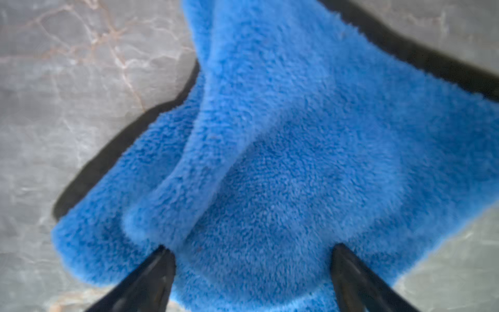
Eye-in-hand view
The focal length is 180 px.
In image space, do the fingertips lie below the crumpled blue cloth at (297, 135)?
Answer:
yes
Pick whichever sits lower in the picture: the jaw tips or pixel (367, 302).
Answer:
pixel (367, 302)
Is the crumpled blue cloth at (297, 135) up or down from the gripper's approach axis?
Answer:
up
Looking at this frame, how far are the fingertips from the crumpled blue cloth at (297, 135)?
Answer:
6 cm
